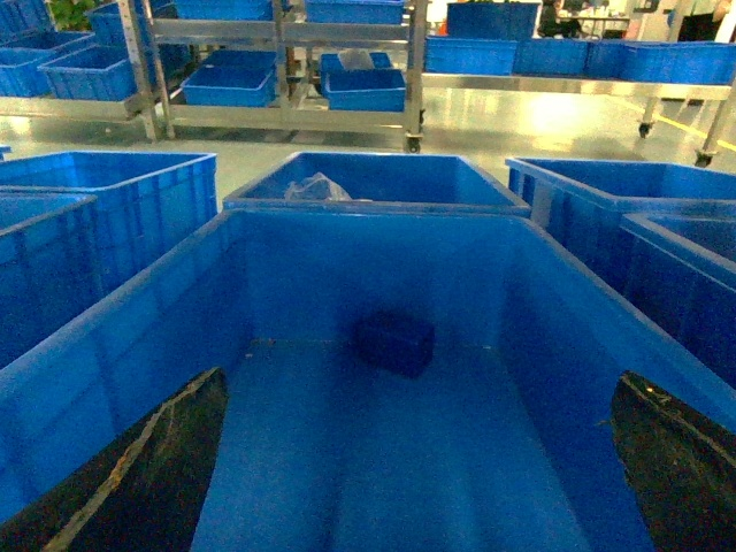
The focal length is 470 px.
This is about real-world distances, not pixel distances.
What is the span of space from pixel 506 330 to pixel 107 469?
0.46 meters

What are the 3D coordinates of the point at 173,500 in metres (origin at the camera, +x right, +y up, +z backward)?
(-0.036, -0.038, -0.081)

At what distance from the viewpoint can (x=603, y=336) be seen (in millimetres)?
296

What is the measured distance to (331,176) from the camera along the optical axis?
0.95 meters

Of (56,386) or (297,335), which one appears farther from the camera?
(297,335)

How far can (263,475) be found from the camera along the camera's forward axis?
36.2cm

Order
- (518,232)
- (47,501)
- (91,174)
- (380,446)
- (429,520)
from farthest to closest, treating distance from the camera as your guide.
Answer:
(91,174) → (518,232) → (380,446) → (429,520) → (47,501)

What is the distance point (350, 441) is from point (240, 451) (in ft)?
0.30

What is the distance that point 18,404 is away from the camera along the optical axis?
0.644ft

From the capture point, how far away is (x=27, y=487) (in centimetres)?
20.1

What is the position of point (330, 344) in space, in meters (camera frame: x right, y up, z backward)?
(-0.052, -0.065, -0.532)

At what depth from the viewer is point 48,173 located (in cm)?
88.0

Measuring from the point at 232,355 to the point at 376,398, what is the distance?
0.15 metres

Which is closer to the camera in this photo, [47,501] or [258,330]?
[47,501]

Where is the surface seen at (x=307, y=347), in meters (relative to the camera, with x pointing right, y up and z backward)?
(-0.077, -0.069, -0.527)

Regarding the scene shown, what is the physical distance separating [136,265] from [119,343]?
0.43m

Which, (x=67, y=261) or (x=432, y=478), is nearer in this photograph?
(x=432, y=478)

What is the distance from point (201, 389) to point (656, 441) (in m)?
0.09

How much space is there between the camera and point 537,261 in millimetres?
417

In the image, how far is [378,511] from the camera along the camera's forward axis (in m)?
0.34

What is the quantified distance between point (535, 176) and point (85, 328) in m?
0.70

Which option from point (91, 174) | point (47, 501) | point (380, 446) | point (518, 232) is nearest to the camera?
point (47, 501)

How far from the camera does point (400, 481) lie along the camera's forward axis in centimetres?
36.3
